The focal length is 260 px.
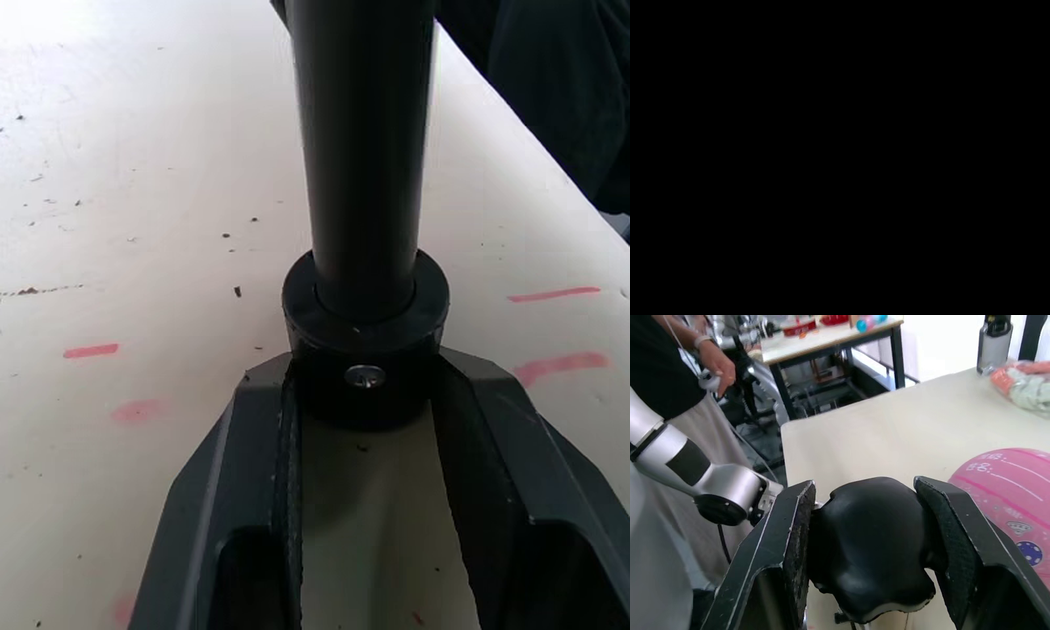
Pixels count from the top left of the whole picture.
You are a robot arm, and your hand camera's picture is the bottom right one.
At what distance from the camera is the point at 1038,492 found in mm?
251

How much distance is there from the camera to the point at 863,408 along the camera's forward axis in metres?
0.832

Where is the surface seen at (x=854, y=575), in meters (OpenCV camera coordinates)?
(0.004, 0.029, 0.070)

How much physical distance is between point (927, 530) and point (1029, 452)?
0.289 metres

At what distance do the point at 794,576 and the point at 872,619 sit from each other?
0.084 ft

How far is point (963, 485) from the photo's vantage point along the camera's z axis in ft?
0.991

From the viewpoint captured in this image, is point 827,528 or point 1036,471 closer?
point 827,528

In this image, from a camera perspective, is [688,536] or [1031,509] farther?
[688,536]

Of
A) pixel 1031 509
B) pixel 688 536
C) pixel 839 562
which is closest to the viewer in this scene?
pixel 839 562

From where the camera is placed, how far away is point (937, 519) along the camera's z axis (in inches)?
3.12

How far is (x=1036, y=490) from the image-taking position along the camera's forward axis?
25.3cm

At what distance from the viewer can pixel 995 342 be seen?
2.458 ft

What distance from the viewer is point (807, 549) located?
8.2 cm

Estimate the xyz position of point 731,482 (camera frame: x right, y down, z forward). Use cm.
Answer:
(-14.6, 1.8, 34.4)

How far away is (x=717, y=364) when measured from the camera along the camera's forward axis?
2.522ft

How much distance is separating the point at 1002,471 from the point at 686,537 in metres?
0.911

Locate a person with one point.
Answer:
(682, 374)

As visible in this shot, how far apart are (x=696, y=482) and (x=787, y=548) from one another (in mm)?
328

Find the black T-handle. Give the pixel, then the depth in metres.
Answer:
(869, 554), 0.071 metres
